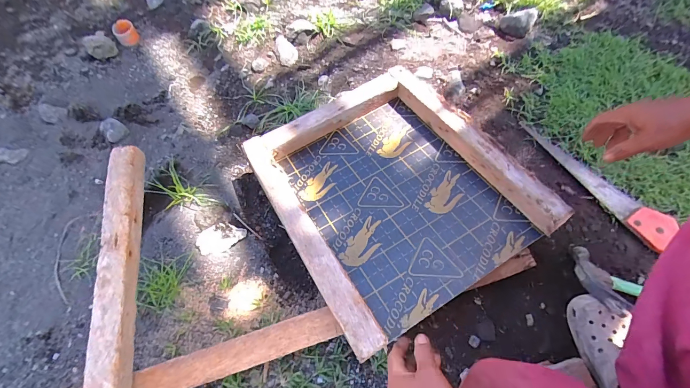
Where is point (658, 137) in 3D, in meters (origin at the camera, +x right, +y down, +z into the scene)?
(0.398, -0.072, 0.409)

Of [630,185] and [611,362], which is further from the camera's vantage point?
[630,185]

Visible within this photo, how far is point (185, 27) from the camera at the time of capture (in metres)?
0.98

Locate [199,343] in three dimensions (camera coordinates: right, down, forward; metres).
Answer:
(-0.262, 0.270, 0.581)

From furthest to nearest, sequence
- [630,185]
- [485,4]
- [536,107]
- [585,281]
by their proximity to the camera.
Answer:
[485,4], [536,107], [630,185], [585,281]

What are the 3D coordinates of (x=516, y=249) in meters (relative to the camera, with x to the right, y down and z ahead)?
(0.307, 0.100, 0.577)

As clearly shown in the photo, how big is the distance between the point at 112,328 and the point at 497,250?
61.7cm

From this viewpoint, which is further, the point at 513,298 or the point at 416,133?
the point at 416,133

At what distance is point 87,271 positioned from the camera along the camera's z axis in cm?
62.3

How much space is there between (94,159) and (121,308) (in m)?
0.45

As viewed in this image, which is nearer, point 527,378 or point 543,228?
point 527,378

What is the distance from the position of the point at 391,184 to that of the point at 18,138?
0.90 metres

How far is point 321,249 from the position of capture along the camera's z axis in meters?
0.56

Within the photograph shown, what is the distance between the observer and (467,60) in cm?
90.9

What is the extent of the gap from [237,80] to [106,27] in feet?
1.55

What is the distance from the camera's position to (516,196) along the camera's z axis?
59.8 centimetres

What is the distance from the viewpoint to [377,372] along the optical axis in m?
0.57

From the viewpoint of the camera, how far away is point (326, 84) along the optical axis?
0.89 metres

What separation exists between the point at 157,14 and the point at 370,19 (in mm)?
667

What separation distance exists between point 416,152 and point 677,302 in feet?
1.52

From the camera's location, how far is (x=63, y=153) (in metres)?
0.78

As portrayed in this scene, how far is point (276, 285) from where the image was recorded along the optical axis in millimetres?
646

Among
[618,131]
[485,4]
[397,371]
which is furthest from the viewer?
[485,4]
